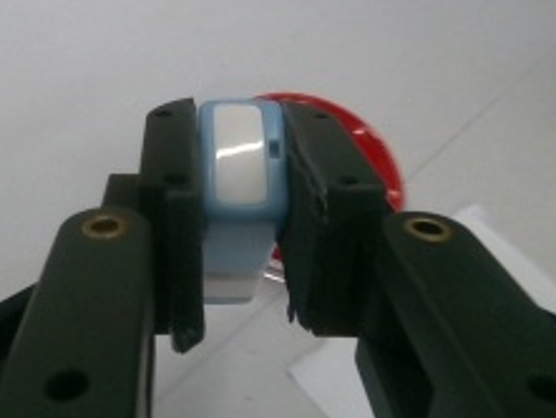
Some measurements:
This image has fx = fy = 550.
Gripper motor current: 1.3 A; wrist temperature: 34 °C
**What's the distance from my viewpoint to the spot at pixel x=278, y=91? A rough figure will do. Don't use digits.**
twenty-four centimetres

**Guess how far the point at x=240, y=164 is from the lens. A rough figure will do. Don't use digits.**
ten centimetres

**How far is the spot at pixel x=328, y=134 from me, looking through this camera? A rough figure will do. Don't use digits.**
ten centimetres

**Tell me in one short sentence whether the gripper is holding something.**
Yes, there is an object between its jaws.

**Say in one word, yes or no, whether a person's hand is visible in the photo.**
No

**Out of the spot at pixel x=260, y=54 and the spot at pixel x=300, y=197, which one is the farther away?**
the spot at pixel x=260, y=54

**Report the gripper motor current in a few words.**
It is 1.3 A.

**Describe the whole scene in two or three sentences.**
A dark two-fingered gripper holds a light blue and white object between its jaws. Behind it, a round red item sits on a pale grey surface. A flat white piece, possibly paper, lies at the lower right.

